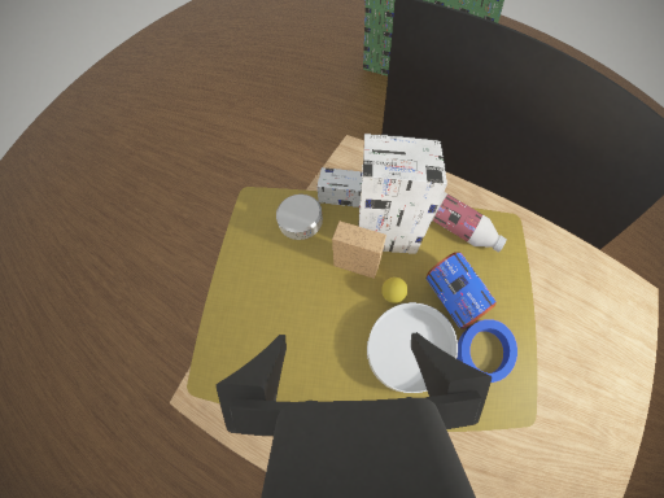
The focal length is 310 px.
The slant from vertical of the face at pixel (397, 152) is 90°.
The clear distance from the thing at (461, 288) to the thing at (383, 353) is 1cm.
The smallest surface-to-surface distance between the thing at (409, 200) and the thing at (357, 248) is 1cm.
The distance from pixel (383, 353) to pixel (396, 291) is 10cm.
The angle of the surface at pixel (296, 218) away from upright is 90°.
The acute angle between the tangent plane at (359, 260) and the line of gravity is 0°.
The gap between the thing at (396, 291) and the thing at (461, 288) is 4cm.
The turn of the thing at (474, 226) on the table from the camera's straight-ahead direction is 50°.
